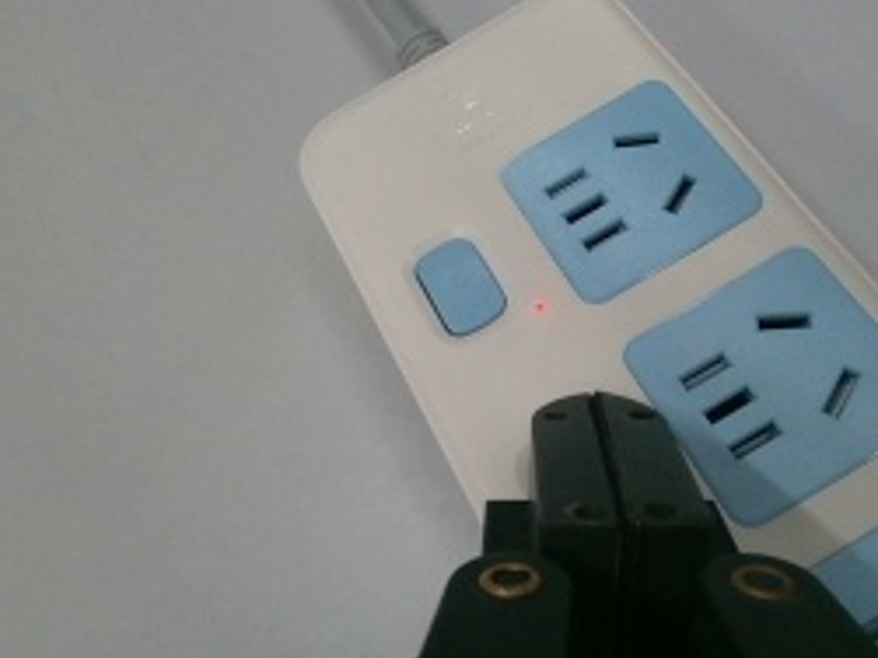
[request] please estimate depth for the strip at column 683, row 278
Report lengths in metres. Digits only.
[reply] 0.120
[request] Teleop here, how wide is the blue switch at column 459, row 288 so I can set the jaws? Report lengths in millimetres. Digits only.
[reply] 11
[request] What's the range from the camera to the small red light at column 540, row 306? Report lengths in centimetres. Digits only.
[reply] 12.4
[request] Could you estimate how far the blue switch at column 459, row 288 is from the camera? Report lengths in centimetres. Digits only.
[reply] 12.8
